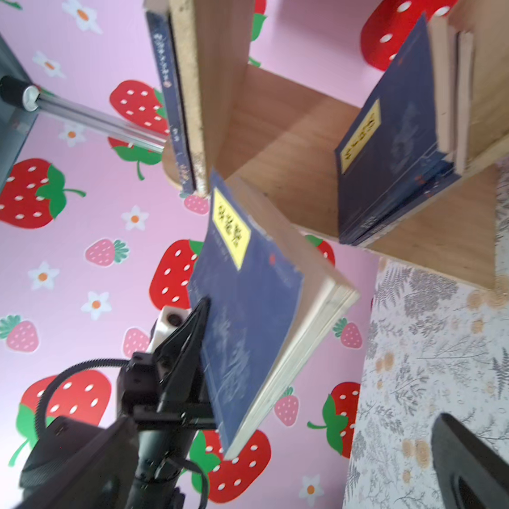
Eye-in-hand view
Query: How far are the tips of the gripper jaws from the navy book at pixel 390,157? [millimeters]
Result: 258 mm
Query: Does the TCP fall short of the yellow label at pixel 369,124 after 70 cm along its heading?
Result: nope
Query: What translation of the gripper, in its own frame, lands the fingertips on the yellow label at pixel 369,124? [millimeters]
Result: right by 90 mm, up by 68 mm and forward by 301 mm
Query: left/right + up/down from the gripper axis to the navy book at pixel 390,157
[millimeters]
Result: right by 97 mm and up by 44 mm
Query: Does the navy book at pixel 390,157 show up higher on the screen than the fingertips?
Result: yep
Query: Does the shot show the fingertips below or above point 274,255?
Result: below
